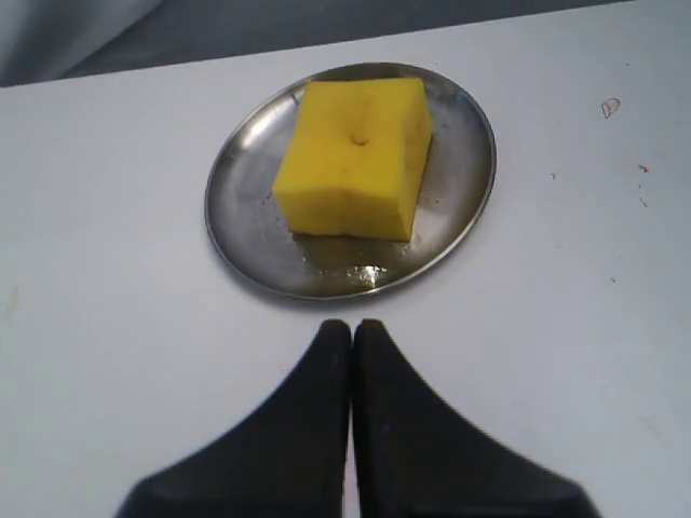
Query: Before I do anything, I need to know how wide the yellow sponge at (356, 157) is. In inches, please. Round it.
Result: I'd say 5 inches.
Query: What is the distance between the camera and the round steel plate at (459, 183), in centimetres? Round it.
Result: 45 centimetres, roughly.
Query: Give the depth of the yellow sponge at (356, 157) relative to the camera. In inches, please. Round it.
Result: Roughly 16 inches from the viewpoint.
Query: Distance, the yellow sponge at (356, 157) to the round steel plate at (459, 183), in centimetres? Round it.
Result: It's about 9 centimetres.
